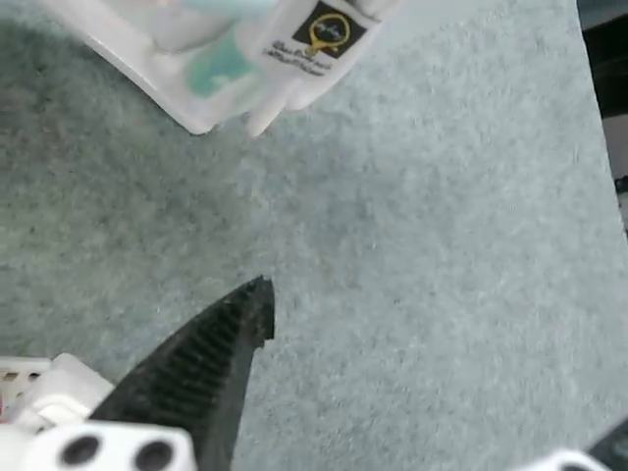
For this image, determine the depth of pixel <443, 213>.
~35.2 centimetres
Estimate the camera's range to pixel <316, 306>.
~29.5 centimetres
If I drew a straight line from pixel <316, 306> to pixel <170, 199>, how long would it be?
~11.6 centimetres
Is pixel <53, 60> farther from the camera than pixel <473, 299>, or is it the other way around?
pixel <473, 299>
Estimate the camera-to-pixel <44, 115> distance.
~22.2 centimetres
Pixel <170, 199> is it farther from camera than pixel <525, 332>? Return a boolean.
false
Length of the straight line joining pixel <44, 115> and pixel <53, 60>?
~2.8 centimetres
